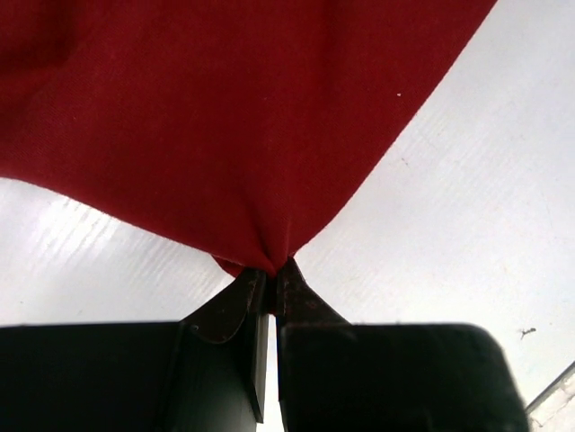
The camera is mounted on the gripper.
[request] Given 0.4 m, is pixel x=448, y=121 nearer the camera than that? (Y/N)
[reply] Y
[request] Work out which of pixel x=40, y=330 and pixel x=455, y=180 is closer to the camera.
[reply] pixel x=40, y=330
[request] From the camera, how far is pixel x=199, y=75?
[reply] 0.137 m
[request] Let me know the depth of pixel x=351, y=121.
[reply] 0.149 m
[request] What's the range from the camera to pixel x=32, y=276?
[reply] 0.159 m
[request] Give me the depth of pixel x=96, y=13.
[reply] 0.125 m
